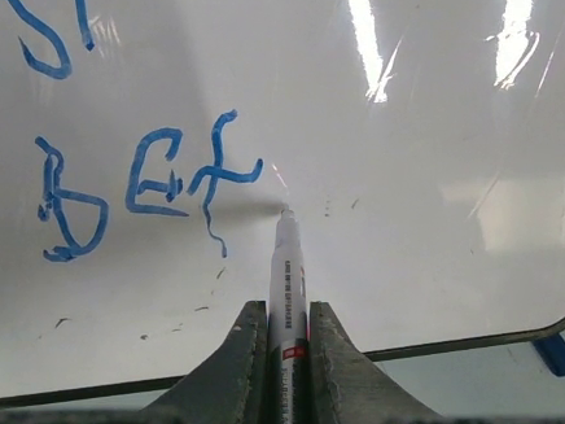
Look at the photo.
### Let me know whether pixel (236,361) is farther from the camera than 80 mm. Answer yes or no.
Yes.

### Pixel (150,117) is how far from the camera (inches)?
7.7 in.

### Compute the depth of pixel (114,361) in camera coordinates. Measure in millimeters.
234 mm.

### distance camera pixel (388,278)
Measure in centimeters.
23.1 cm.

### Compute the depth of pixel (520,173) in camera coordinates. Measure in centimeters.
21.9 cm.

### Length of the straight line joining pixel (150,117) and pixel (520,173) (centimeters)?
14.2 cm.

